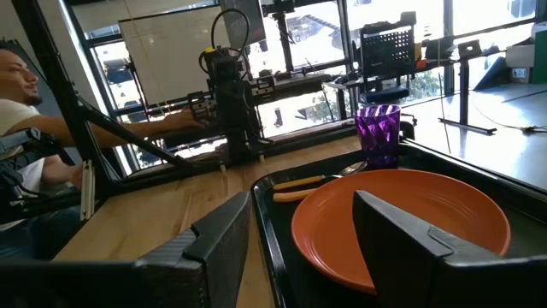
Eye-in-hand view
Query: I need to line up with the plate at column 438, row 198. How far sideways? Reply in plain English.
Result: Laterally, the plate at column 438, row 198 lies away from the gripper tips by 21.4 centimetres right.
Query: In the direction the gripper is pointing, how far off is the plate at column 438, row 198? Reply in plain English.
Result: The forward offset of the plate at column 438, row 198 from the gripper's fingertips along the tool axis is 25.1 centimetres.
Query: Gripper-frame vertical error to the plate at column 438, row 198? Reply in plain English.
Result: In the tool frame, the vertical correction needed to align with the plate at column 438, row 198 is 13.9 centimetres down.
